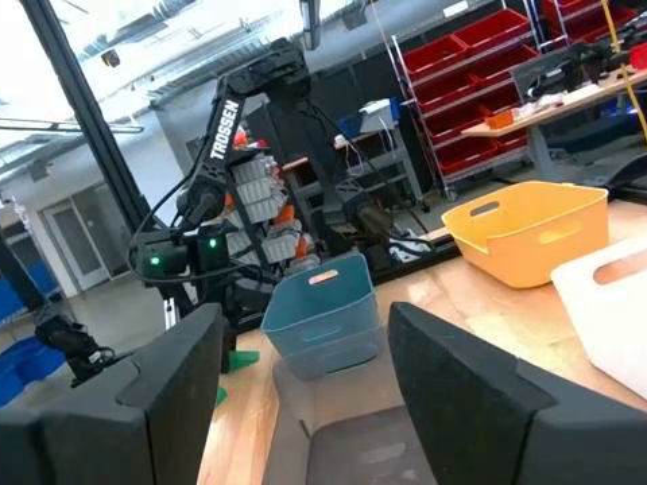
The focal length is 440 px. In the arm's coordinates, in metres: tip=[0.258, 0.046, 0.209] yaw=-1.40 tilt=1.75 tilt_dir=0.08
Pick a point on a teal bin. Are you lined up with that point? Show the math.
Teal bin: pixel (326, 317)
Spot straight below the gripper: below the image
Gap right in the image ≈ 0.008 m
Gap up in the image ≈ 0.353 m
Image right, in the arm's axes = (cos(yaw), sin(yaw)) = (cos(-1.40), sin(-1.40)) = (0.170, -0.985)
Image up, in the arm's axes = (-sin(yaw), cos(yaw)) = (0.985, 0.170)
Move = gap right × image right + gap up × image up = 0.008 × (0.170, -0.985) + 0.353 × (0.985, 0.170) = (0.349, 0.052) m
Goal = tip + move = (0.258, 0.046) + (0.349, 0.052) = (0.607, 0.098) m
Length of the move = √(0.349² + 0.052²) = 0.353 m
Lined up (within 0.02 m)? 0.353 ≥ 0.02, so no
